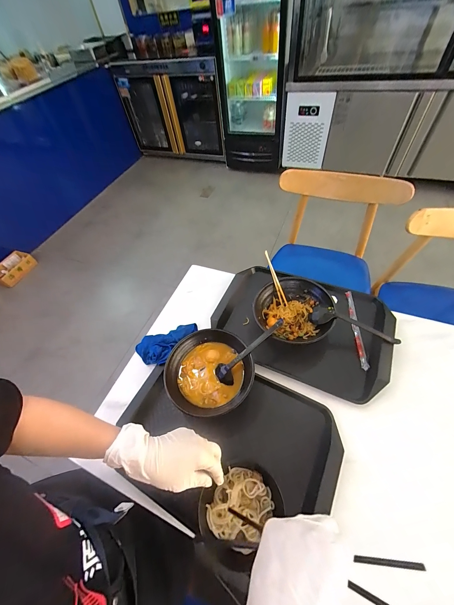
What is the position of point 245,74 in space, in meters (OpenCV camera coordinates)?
(0.168, -2.053, 2.158)

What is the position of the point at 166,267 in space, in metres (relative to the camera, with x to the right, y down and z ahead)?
(-0.518, -0.297, 2.047)

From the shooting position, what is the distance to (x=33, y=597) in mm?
180

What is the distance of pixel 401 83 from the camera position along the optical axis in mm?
1649

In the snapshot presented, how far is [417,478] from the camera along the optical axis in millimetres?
420

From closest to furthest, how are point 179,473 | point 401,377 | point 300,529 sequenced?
1. point 300,529
2. point 179,473
3. point 401,377

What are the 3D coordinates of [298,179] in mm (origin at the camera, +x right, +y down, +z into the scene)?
(297, -510, 993)

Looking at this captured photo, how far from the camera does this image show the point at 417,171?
6.639 ft

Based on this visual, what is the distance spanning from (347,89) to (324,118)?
0.231m

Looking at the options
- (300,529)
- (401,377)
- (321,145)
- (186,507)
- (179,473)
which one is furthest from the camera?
(321,145)

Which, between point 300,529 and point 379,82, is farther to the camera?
point 379,82

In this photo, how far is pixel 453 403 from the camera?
47.3 centimetres

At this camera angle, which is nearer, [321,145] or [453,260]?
[453,260]

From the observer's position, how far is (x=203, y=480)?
35.5cm

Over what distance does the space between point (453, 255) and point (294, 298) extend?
1.547 m

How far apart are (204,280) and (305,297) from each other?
1.008 ft

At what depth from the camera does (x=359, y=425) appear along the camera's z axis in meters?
0.480

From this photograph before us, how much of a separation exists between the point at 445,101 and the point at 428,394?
7.178 ft

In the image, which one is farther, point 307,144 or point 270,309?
point 307,144

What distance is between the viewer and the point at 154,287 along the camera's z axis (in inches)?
78.81

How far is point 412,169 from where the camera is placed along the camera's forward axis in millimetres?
2005

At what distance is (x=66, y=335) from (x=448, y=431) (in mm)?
1859

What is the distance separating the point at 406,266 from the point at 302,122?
1475 millimetres
